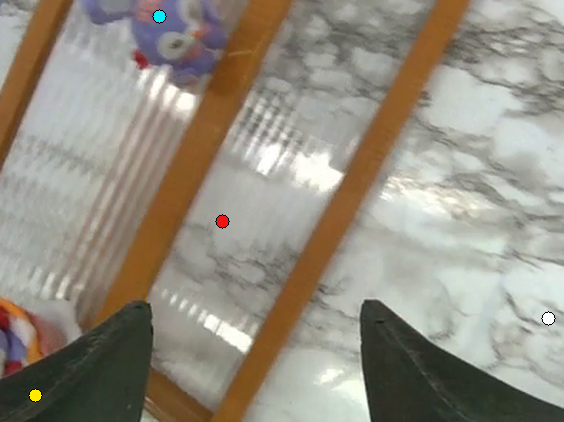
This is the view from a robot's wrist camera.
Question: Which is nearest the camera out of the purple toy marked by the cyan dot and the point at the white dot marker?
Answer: The purple toy marked by the cyan dot is closest.

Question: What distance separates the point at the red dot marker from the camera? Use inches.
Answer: Somewhere near 17.5 inches.

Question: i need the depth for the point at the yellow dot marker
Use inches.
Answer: Looks like 3.3 inches.

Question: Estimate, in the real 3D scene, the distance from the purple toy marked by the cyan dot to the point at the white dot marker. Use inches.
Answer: Looks like 11.5 inches.

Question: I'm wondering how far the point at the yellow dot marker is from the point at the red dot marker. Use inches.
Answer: roughly 14.2 inches

